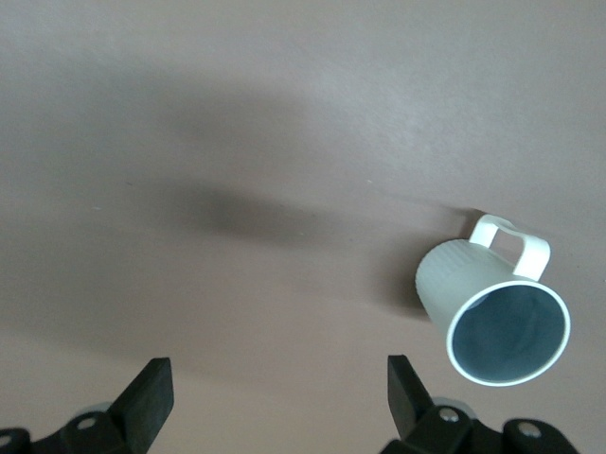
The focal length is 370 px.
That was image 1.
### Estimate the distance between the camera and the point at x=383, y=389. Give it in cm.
About 37.5 centimeters

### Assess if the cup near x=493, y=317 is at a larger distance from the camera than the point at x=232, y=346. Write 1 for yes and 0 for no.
0

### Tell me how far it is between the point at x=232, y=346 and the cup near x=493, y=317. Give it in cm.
About 24.3 centimeters

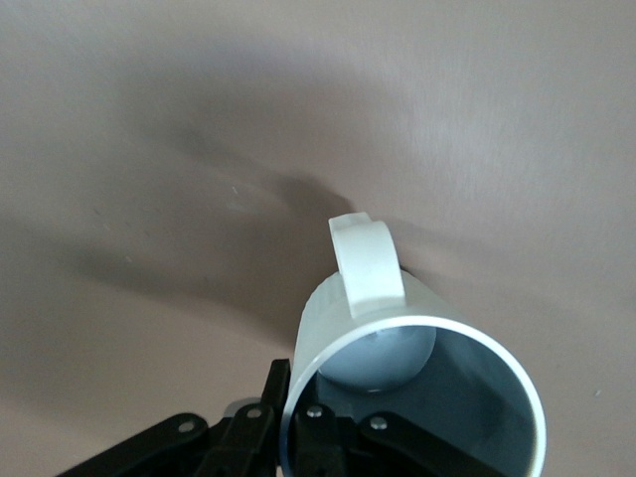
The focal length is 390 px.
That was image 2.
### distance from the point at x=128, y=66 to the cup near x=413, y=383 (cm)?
About 20.9 centimeters

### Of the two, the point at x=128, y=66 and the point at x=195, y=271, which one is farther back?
The point at x=195, y=271

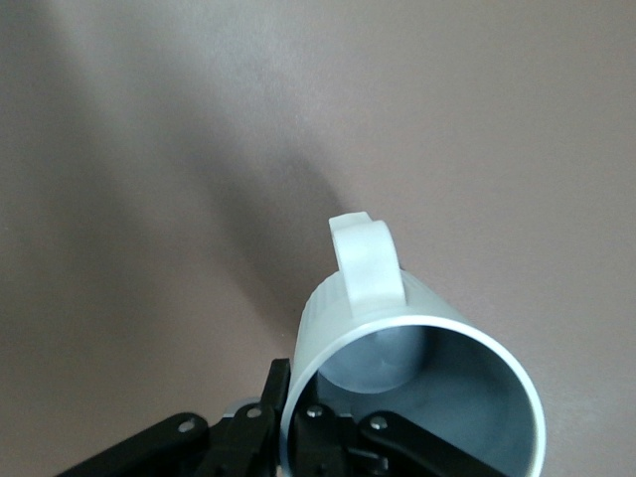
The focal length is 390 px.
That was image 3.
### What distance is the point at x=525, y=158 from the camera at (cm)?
About 23.6 centimeters

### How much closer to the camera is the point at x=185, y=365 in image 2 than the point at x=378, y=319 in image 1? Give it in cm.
11.7 centimeters

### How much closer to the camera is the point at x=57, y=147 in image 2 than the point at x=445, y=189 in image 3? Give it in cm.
4.1 centimeters

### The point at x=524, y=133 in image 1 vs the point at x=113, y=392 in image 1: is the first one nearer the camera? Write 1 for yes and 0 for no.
1

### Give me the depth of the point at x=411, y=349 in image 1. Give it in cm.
About 36.1 centimeters

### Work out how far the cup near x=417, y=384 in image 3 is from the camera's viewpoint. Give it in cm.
About 19.2 centimeters

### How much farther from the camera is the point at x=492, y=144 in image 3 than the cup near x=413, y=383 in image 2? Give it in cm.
4.4 centimeters

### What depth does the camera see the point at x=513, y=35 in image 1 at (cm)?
About 27.5 centimeters

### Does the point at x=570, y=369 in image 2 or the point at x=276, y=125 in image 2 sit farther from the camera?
The point at x=570, y=369 in image 2

